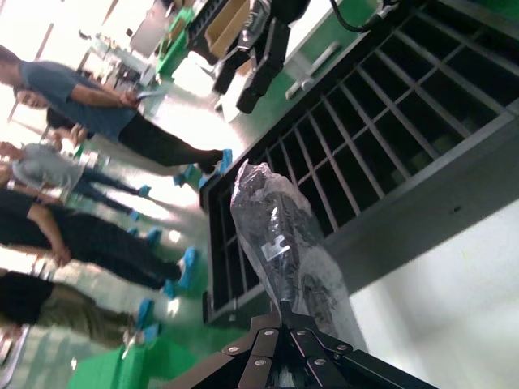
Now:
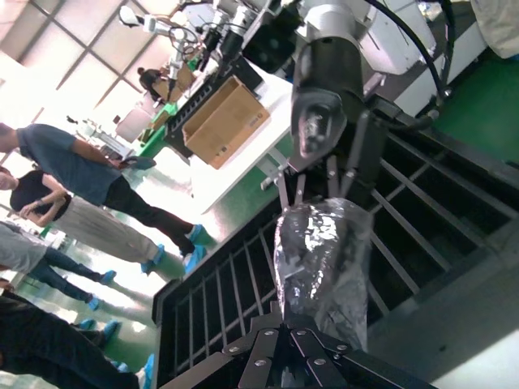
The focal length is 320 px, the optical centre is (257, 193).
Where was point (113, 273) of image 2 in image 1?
[148, 188]
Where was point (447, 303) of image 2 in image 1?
[465, 166]
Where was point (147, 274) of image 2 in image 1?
[180, 185]
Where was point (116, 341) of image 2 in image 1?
[159, 245]
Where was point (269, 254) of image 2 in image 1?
[304, 145]
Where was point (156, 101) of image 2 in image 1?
[168, 8]
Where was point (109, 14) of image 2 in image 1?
out of view
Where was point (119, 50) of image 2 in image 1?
out of view
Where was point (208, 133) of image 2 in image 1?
[233, 36]
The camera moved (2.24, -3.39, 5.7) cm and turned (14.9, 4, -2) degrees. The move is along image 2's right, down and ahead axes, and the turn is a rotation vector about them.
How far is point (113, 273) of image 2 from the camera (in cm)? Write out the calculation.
In image 1: (148, 188)
Lens distortion: small
Without the rotation = (148, 188) rotated by (-14.9, -4, 2) degrees = (117, 269)
Shift in x = 117 - 113 = 4 px, too small to triangulate
Estimated depth ≈ 336.6 cm
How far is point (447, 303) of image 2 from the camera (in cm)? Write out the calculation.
In image 1: (465, 166)
Lens distortion: small
Without the rotation = (465, 166) rotated by (-14.9, -4, 2) degrees = (437, 256)
Shift in y = 256 - 303 = -47 px
Pixels from centre = 256 - 193 = 63 px
Depth = (focal length · move down - pixels from centre · move ahead) / shift = (320 · (-3.39) - 63 · 5.7) / (-47) = (-1084.8 - 359.1) / (-47) = -1443.9 / (-47) = 30.7 cm
